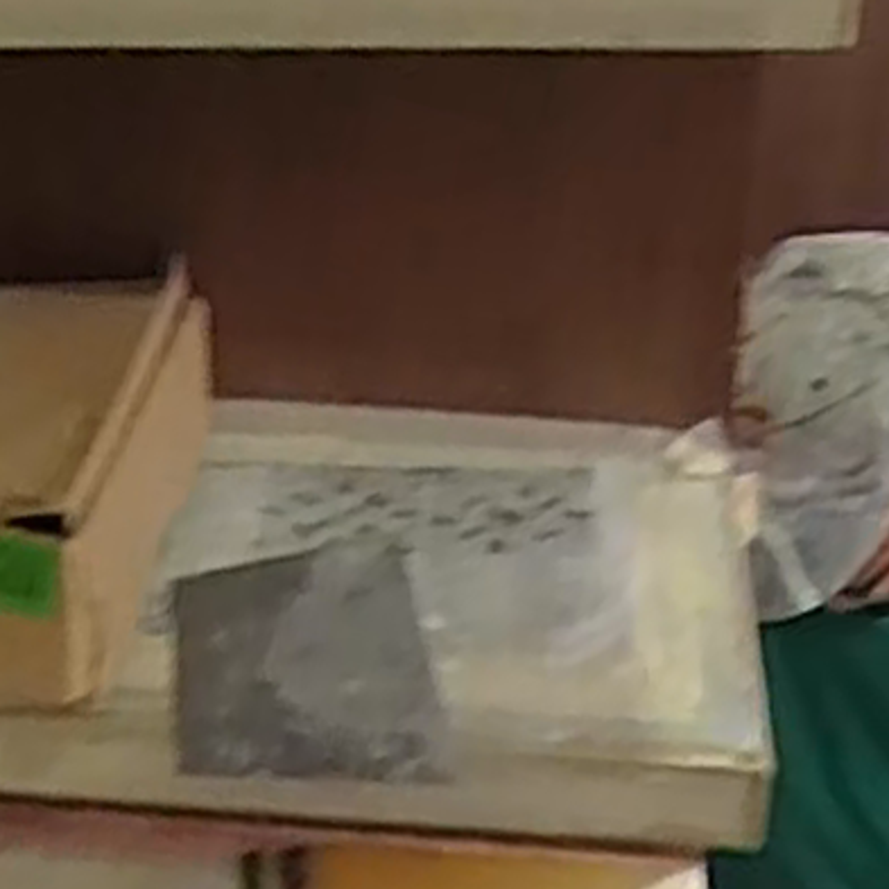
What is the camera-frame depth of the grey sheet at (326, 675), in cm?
63.1
